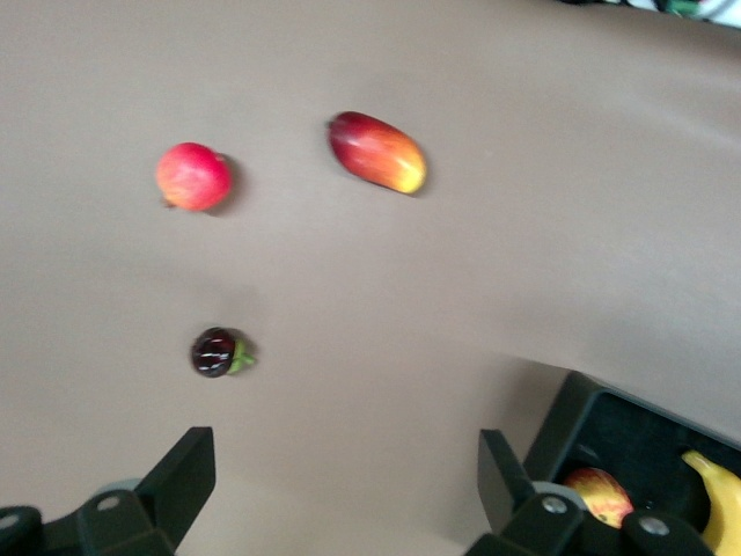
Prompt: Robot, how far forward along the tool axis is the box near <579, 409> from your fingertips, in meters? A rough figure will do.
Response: 0.27 meters

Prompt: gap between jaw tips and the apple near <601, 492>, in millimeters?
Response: 425 millimeters

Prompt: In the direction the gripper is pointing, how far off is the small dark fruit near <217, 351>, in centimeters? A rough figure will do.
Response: 37 centimeters

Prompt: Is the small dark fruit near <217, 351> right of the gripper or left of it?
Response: Left

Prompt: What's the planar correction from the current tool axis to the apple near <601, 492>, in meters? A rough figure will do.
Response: 0.25 meters to the right, 0.19 meters down

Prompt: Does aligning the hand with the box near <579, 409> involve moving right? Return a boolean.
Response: True

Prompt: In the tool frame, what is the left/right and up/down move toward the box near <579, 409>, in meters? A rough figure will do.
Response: 0.21 meters to the right, 0.09 meters down

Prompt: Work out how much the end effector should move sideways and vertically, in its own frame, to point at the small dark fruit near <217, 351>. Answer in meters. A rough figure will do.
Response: 0.18 meters to the left, 0.05 meters down

